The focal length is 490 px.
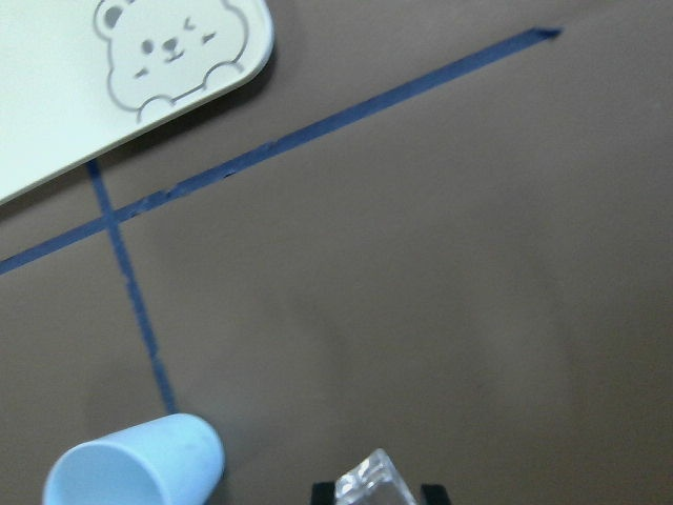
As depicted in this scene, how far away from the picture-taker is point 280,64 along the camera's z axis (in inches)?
12.53

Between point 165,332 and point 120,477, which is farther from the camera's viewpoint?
point 165,332

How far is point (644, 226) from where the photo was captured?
0.881ft

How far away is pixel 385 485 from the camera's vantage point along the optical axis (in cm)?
16.5

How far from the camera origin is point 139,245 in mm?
341

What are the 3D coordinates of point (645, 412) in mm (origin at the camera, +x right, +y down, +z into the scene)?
(170, 90, 268)

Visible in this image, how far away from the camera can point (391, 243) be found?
0.986 ft

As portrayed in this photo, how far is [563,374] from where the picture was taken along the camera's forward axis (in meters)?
0.278

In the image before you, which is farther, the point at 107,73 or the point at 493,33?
the point at 107,73

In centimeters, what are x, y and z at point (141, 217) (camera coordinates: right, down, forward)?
(-13.8, -2.4, 34.1)

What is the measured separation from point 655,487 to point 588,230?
146 millimetres

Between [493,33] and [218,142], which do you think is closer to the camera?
[493,33]

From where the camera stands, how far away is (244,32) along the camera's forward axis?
1.058 ft

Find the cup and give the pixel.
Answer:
(130, 462)

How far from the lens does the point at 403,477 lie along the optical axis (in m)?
0.298

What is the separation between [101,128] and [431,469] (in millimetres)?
319

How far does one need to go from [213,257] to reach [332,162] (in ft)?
0.335

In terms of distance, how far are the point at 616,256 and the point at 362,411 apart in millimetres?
174

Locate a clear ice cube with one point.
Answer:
[370,482]
